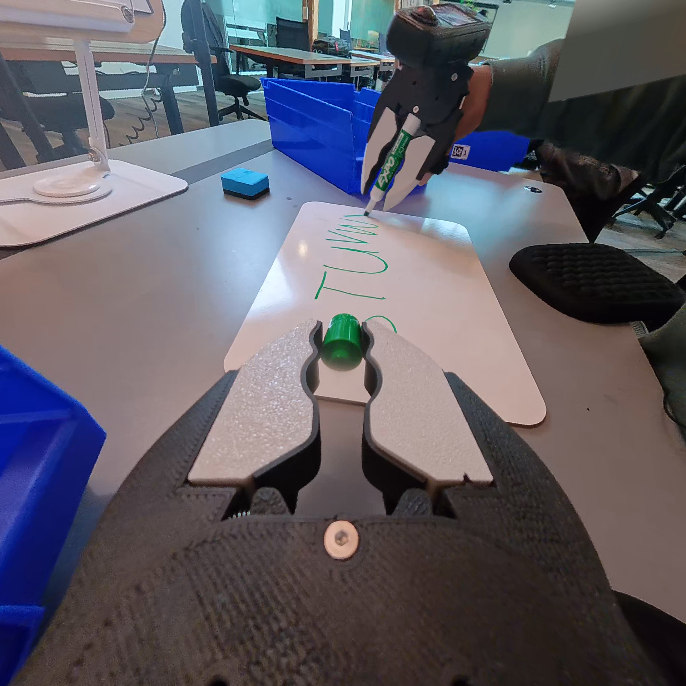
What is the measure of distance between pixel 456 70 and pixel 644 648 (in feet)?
1.374

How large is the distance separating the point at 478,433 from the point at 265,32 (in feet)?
21.875

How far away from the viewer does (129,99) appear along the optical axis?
10.513 feet

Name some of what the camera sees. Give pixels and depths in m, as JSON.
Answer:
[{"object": "black padded armrest", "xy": [593, 282], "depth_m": 0.298}, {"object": "green marker cap", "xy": [341, 343], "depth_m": 0.118}, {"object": "blue eraser", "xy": [245, 182], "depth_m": 0.384}, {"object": "blue bin", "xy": [315, 126], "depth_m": 0.444}, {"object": "small white whiteboard", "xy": [427, 315], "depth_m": 0.263}]

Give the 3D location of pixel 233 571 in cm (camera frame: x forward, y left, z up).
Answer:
(4.6, 1.7, -3.6)

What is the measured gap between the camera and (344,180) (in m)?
0.442

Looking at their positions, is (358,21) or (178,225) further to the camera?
(358,21)

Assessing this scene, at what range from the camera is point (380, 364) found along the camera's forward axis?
0.321 ft

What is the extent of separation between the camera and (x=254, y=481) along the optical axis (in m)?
0.063

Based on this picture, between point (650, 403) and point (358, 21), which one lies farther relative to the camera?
point (358, 21)

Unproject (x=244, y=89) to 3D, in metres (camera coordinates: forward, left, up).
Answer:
(3.211, 1.102, 2.824)

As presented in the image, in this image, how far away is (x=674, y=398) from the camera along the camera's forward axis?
22.2 centimetres

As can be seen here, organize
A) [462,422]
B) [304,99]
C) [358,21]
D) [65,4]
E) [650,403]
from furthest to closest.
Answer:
[358,21] → [304,99] → [65,4] → [650,403] → [462,422]

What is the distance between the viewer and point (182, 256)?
0.286 meters

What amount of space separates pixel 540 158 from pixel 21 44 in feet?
6.181

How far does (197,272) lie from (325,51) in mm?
4859

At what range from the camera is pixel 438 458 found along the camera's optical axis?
68 millimetres

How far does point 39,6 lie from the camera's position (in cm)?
23.6
